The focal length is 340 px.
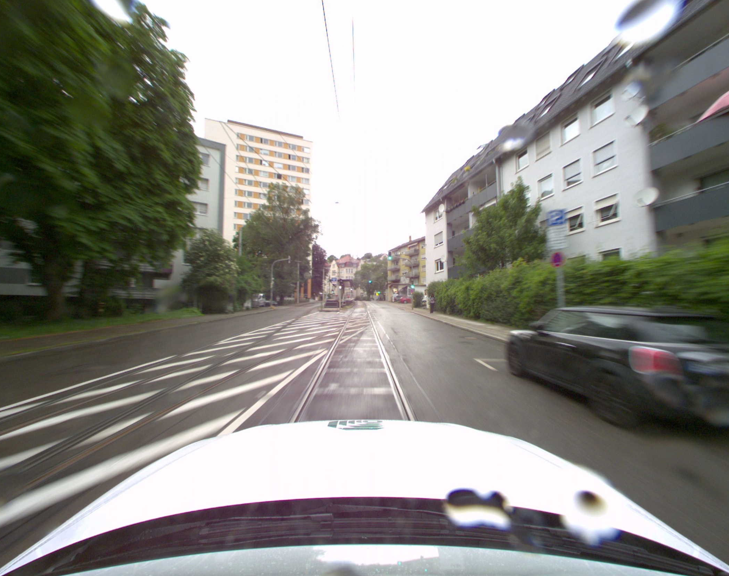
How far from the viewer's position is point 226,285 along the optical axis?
2847 cm

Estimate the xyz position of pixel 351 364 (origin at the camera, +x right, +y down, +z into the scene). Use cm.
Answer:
(-31, 168, 746)

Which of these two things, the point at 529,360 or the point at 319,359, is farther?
the point at 319,359

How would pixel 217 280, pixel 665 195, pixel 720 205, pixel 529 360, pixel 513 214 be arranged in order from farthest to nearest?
pixel 217 280 → pixel 513 214 → pixel 665 195 → pixel 720 205 → pixel 529 360

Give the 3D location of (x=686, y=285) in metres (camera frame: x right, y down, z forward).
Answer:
(6.89, -0.06, 7.52)

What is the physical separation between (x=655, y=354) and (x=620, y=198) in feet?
56.8

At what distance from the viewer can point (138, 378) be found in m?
6.11

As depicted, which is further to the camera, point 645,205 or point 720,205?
point 645,205

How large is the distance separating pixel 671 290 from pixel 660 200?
35.3ft

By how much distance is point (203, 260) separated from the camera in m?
30.2

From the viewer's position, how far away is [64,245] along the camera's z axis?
16524mm

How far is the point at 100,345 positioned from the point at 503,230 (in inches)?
788

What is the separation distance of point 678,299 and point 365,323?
41.9 ft

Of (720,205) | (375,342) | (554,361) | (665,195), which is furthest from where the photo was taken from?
(665,195)

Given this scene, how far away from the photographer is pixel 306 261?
66.6 metres

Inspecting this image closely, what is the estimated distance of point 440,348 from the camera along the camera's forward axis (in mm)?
9834

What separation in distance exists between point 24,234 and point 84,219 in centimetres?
391

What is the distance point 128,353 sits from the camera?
30.0ft

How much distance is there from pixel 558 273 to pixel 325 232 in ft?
151

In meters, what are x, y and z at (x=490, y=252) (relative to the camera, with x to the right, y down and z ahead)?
(7.79, -2.20, 21.37)

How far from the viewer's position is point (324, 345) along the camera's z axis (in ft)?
33.2

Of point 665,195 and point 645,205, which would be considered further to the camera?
point 665,195

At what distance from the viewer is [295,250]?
53.3 metres
